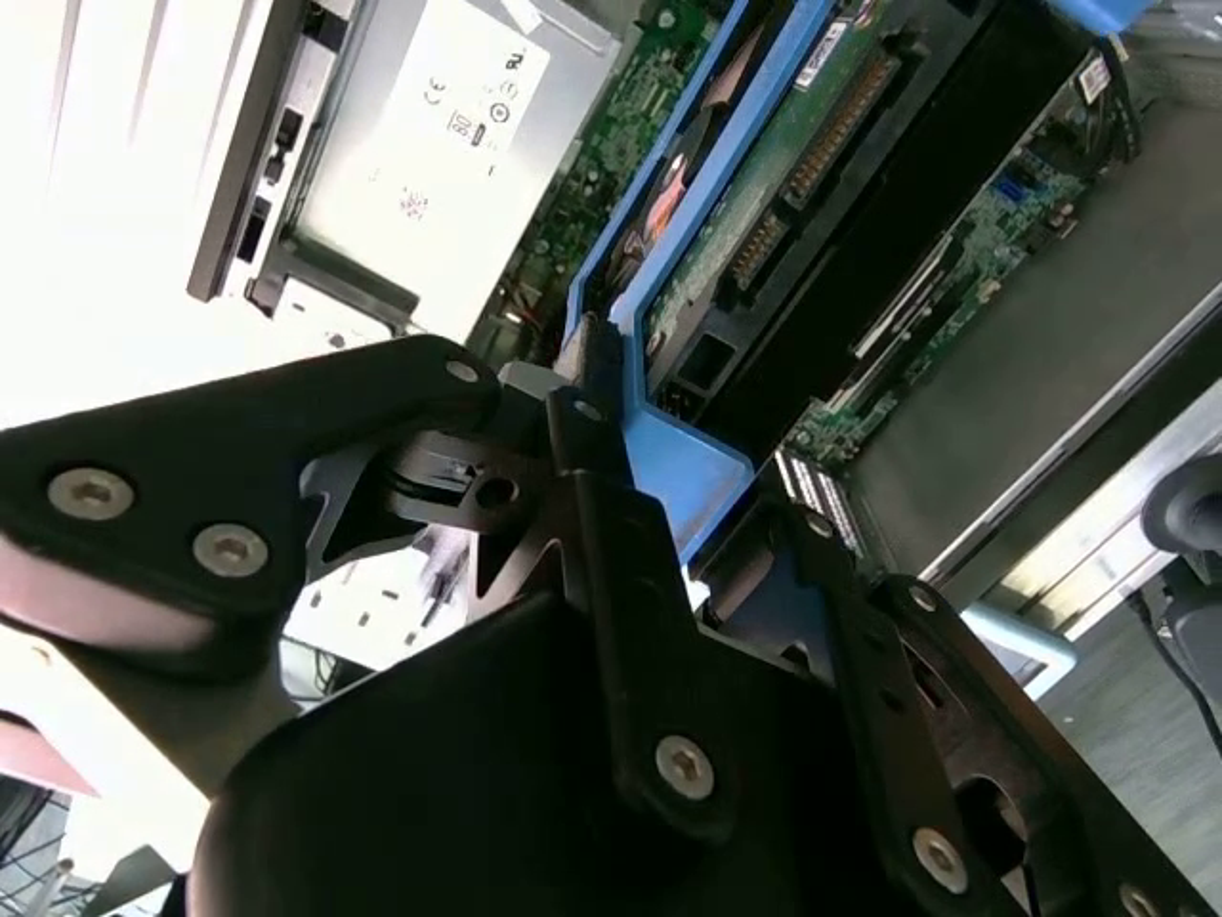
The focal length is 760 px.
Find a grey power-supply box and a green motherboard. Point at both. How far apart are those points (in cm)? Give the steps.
Grey power-supply box: at (365, 172), depth ≈ 27.3 cm
Green motherboard: at (1024, 201), depth ≈ 40.5 cm
Gap across the image ≈ 31.4 cm
Depth gap = 40.5 - 27.3 = 13.2 cm
Total distance = √(gap across the image² + depth gap²) = √(31.4² + 13.2²) = 34.1 cm
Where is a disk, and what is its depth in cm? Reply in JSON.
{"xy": [764, 213], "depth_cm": 12.8}
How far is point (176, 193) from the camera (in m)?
0.432
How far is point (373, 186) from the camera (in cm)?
27.6
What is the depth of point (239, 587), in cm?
6.8
